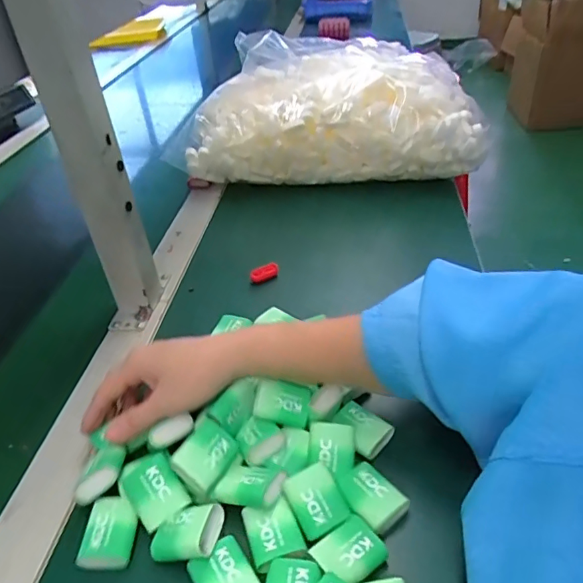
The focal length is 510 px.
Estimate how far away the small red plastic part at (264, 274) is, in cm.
59.4
